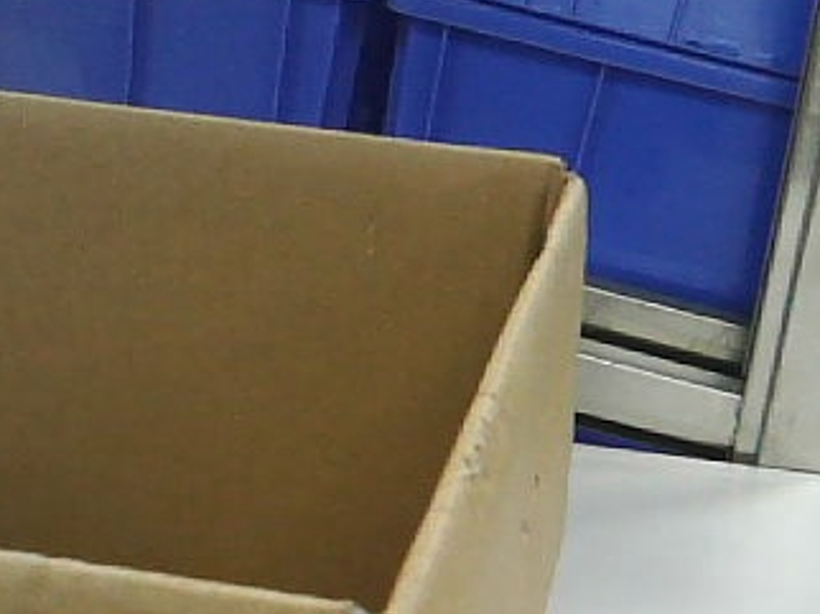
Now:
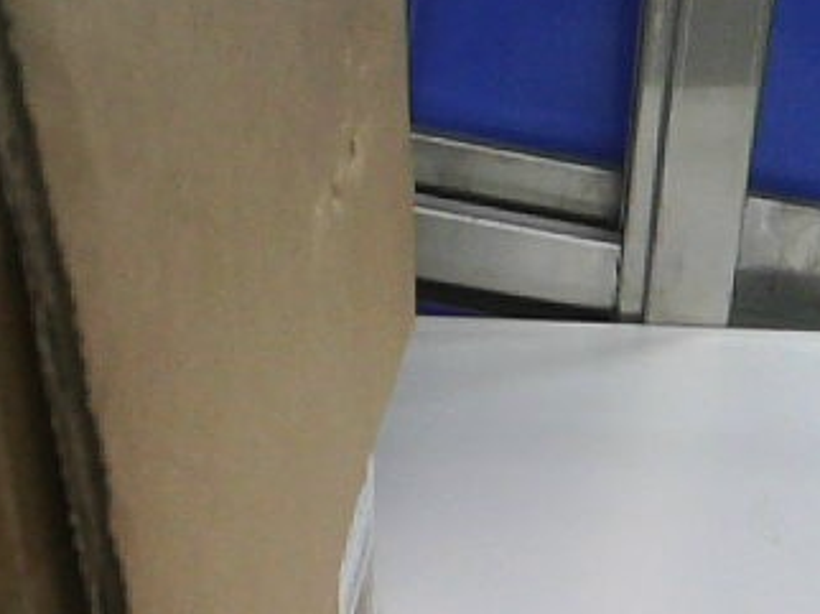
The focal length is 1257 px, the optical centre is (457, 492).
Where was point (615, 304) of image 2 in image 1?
[731, 444]
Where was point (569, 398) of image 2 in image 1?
[682, 543]
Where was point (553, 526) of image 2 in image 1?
out of view
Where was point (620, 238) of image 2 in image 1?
[741, 387]
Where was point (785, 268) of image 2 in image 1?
out of view
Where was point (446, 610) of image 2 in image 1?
out of view
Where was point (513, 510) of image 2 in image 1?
out of view
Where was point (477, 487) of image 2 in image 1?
out of view
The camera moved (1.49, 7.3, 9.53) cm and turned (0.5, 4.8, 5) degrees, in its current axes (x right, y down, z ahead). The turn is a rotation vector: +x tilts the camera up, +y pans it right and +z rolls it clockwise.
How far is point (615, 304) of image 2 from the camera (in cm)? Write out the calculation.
Same point in image 1: (731, 444)
Lens distortion: small
With the camera's turn undone = (731, 444) rotated by (-0.5, -4.8, -5) degrees = (618, 437)
Parallax in y = 437 - 304 = 133 px
Pixels from centre = 437 - 492 = -55 px
Depth = (focal length * move down - pixels from centre * move ahead) / parallax = (1257 * 7.3 - (-55) * 9.53) / 133 = (9176.1 - (-524.15)) / 133 = 9700.25 / 133 = 72.9 cm
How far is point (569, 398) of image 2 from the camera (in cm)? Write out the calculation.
Same point in image 1: (682, 543)
Lens distortion: small
With the camera's turn undone = (682, 543) rotated by (-0.5, -4.8, -5) degrees = (579, 538)
Parallax in y = 538 - 398 = 140 px
Pixels from centre = 538 - 492 = 46 px
Depth = (focal length * move down - pixels from centre * move ahead) / parallax = (1257 * 7.3 - 46 * 9.53) / 140 = (9176.1 - 438.38) / 140 = 8737.72 / 140 = 62.4 cm
